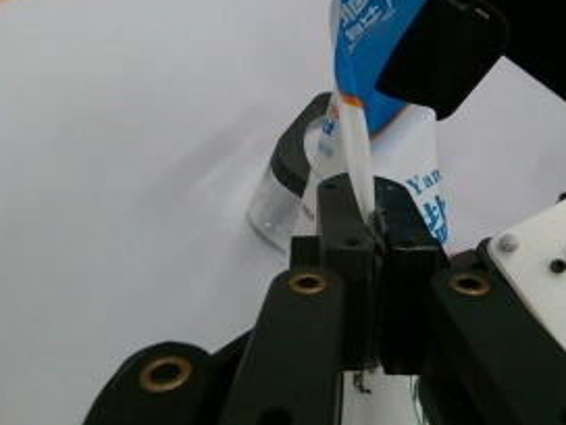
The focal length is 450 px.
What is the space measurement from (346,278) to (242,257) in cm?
21.9

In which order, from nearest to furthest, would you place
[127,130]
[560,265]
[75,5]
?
[560,265]
[127,130]
[75,5]

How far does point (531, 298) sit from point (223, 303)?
0.615ft

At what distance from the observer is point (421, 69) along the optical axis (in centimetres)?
25.9

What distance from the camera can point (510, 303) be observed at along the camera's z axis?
0.066 metres

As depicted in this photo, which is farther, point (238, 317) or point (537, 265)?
point (238, 317)

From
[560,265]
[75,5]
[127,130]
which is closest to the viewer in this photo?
[560,265]

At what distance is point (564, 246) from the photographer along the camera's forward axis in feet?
0.438

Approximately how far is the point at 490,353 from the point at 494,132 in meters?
0.429

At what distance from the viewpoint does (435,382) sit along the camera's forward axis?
0.248 feet

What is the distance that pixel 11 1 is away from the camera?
34.4cm

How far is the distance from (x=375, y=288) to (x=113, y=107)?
29.0 centimetres

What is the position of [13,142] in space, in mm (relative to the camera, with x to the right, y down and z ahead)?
(-168, -44, 292)

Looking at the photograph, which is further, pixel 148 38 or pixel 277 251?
pixel 148 38

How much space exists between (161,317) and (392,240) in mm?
212

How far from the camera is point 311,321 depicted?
2.57 inches

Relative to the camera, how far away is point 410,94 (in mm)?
270

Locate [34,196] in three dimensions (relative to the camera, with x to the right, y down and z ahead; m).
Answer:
(-0.148, -0.009, 0.280)

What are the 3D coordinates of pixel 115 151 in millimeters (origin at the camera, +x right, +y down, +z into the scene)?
(-111, -41, 310)

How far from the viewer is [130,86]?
1.109ft

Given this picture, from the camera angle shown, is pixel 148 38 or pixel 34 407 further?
pixel 148 38

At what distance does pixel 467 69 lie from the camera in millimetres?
246

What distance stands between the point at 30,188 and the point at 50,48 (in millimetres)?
117
